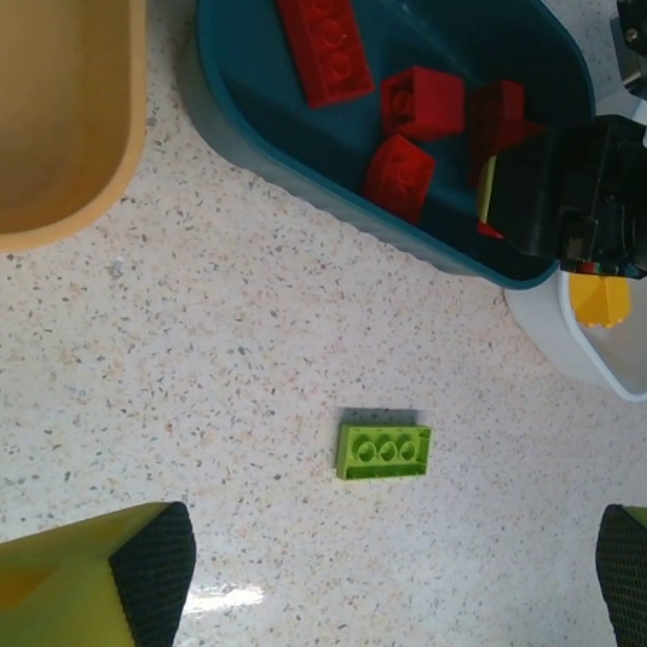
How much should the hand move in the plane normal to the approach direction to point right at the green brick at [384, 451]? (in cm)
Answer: 0.7 cm to the left / 14.9 cm down
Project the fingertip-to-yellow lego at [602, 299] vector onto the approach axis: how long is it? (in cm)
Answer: 33.7 cm
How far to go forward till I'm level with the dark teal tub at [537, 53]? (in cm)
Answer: 32.5 cm
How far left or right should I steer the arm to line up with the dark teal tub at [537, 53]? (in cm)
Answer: 8.8 cm to the right
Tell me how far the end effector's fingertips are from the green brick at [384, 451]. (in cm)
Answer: 25.1 cm
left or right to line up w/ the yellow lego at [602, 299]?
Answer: right
